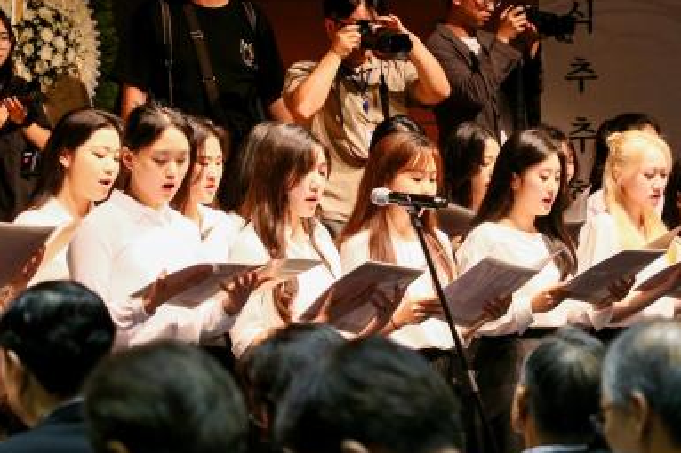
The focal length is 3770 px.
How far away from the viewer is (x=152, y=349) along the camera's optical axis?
15.3 feet

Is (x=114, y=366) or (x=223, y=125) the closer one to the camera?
(x=114, y=366)

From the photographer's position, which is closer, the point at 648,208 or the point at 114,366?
the point at 114,366

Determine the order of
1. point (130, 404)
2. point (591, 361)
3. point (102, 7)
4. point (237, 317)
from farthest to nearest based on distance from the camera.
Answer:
point (102, 7) > point (237, 317) > point (591, 361) > point (130, 404)

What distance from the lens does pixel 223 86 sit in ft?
43.1

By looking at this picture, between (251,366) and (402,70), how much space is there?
21.5ft

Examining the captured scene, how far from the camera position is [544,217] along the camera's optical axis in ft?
39.1

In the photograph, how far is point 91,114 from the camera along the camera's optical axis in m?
10.4

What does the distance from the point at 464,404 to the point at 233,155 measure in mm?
1439

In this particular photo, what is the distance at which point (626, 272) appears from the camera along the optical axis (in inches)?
417

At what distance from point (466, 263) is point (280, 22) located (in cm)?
583

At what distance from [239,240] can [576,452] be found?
4207 millimetres

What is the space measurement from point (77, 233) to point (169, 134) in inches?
15.0

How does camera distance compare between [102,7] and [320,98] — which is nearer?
[320,98]

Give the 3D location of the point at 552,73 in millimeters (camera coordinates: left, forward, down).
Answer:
(-967, 17192, -699)

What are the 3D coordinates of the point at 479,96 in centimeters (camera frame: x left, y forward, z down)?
(-50, 1361, -47)

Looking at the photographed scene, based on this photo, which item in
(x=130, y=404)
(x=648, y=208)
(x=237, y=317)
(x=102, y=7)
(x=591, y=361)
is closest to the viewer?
(x=130, y=404)

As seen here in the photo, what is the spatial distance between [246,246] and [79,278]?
2.46ft

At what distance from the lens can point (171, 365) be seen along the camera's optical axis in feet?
15.0

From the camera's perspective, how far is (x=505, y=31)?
14.1m

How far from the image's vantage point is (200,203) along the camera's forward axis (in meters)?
11.1

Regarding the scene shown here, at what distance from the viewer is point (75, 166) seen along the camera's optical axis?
410 inches

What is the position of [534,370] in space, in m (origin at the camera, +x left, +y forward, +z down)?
(-0.34, 6.59, 0.25)
